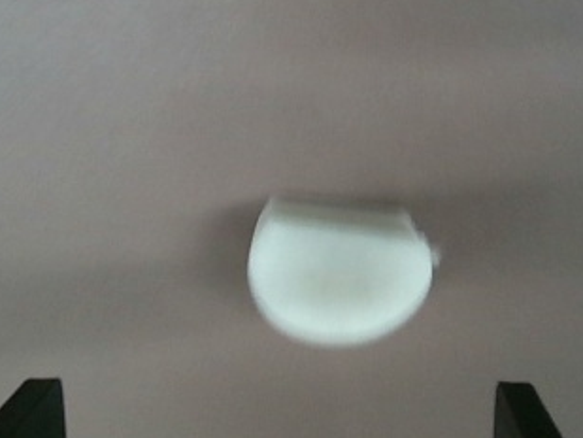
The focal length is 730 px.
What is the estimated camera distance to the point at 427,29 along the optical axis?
259 millimetres

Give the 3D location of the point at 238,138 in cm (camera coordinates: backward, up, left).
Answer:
(-27.1, 3.0, 1.9)

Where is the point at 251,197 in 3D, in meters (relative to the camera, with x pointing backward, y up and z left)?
(-0.277, 0.009, 0.015)

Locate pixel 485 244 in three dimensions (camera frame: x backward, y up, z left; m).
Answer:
(-0.282, -0.010, -0.075)

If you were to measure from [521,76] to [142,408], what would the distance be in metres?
0.196

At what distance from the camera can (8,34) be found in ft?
0.852

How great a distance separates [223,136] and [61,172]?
0.202 feet

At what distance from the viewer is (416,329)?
0.958 ft

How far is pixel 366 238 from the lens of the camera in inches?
9.83

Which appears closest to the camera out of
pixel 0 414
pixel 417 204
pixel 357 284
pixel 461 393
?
pixel 0 414

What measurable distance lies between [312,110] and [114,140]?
0.074 m

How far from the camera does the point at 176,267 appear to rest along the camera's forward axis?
11.21 inches

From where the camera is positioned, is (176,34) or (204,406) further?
(204,406)

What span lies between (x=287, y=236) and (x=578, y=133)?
0.385ft

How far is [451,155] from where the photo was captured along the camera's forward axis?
27.2 cm

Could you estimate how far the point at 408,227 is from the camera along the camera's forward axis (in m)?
0.265

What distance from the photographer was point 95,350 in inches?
11.58

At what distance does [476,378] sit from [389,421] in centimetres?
3.9

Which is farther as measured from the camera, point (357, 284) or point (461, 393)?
point (461, 393)

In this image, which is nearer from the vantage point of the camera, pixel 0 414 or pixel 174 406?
pixel 0 414

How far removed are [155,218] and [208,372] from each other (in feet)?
0.217

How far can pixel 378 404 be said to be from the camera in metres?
0.301

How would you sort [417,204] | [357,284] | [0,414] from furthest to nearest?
[417,204]
[357,284]
[0,414]
